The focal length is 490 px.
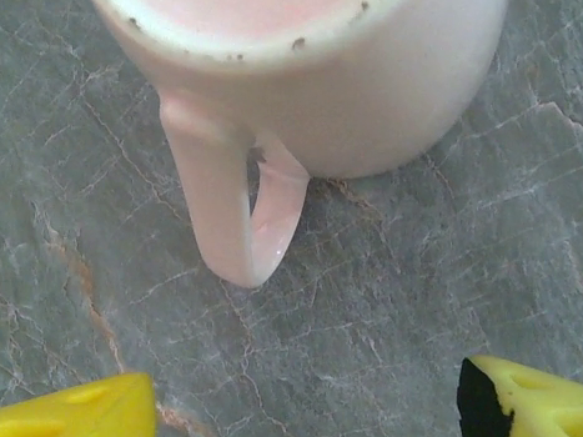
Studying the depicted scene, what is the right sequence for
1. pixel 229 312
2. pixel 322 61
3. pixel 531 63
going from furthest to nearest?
pixel 229 312, pixel 531 63, pixel 322 61

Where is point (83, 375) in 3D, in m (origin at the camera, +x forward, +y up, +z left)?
(0.192, -0.060, 0.080)

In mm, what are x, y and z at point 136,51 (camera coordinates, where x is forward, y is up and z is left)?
(66, 23, 21)

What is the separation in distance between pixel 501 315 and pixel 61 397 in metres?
0.125

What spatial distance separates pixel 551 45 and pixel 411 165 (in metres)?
0.054

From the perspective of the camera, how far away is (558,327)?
0.149m

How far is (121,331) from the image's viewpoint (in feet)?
0.609

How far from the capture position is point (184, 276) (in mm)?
177

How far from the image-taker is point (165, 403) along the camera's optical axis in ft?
0.604

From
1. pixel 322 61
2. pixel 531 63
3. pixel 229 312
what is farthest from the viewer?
pixel 229 312

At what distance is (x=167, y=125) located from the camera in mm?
77

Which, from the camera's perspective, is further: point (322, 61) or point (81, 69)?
point (81, 69)

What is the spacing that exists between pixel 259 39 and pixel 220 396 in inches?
5.82

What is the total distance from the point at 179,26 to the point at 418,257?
11.6 cm

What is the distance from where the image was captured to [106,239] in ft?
0.603

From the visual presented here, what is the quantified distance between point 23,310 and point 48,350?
0.062 feet

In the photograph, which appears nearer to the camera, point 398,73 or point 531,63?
point 398,73

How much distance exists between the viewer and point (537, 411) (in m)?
0.069

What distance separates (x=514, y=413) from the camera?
7.0 cm

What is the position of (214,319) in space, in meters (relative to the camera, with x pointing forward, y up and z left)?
(0.176, -0.036, 0.027)

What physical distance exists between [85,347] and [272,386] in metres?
0.075

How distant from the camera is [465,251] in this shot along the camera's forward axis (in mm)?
153

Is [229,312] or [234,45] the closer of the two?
[234,45]
